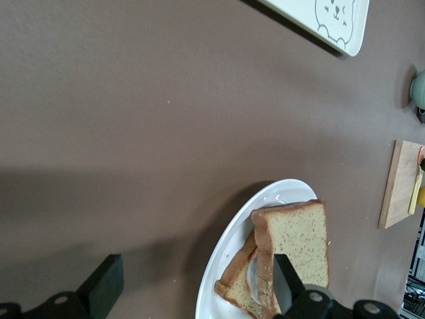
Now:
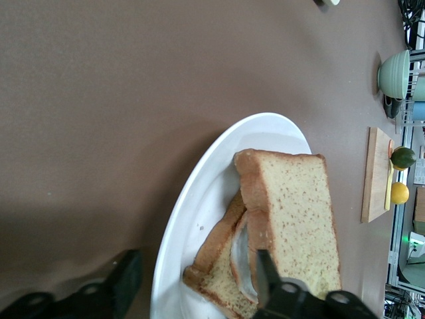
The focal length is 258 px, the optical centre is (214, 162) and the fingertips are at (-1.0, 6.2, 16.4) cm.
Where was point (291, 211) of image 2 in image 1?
[289, 251]
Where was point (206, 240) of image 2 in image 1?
[230, 263]
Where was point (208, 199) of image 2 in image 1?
[233, 237]
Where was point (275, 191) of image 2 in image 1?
[278, 238]
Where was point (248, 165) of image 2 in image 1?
[260, 222]
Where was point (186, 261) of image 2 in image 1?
[216, 277]
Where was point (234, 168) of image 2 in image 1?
[251, 219]
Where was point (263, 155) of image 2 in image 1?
[271, 214]
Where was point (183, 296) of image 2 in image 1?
[214, 300]
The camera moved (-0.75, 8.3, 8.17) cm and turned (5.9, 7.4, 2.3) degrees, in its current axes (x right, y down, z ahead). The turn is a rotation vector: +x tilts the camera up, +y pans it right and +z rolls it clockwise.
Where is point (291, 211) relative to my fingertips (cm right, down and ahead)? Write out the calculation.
Match in image 1: (289, 251)
Lens distortion: small
Corrected for the turn = (289, 251) rotated by (-5.9, -7.4, -2.3) degrees = (260, 276)
Parallax in y = 276 - 211 = 65 px
Pixels from centre = 276 - 162 = 114 px
Depth = (focal length · move down - pixels from centre · move ahead) / parallax = (258 · 8.3 - 114 · 8.17) / 65 = (2141.4 - 931.38) / 65 = 1210.02 / 65 = 18.6 cm
Right of the camera = (x - centre x) · depth / focal length = (291 - 214) · 18.6 / 258 = 5.6 cm
Down from the camera = (y - centre y) · depth / focal length = (211 - 162) · 18.6 / 258 = 3.5 cm
Offset = (right, down, depth) - fingertips = (5.6, 3.5, 18.6) - (-1.0, 6.2, 16.4) = (6.6, -2.7, 2.2) cm
Would the fingertips close on that exact spot? no
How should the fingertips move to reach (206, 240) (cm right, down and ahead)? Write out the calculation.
Match in image 1: (230, 263)
Lens distortion: small
Corrected for the turn = (230, 263) rotated by (-5.9, -7.4, -2.3) degrees = (201, 295)
Parallax in y = 295 - 240 = 55 px
Pixels from centre = 295 - 162 = 133 px
Depth = (focal length · move down - pixels from centre · move ahead) / parallax = (258 · 8.3 - 133 · 8.17) / 55 = (2141.4 - 1086.61) / 55 = 1054.79 / 55 = 19.2 cm
Right of the camera = (x - centre x) · depth / focal length = (206 - 214) · 19.2 / 258 = -0.6 cm
Down from the camera = (y - centre y) · depth / focal length = (240 - 162) · 19.2 / 258 = 5.8 cm
Offset = (right, down, depth) - fingertips = (-0.6, 5.8, 19.2) - (-1.0, 6.2, 16.4) = (0.4, -0.4, 2.8) cm
Would the fingertips close on that exact spot? no
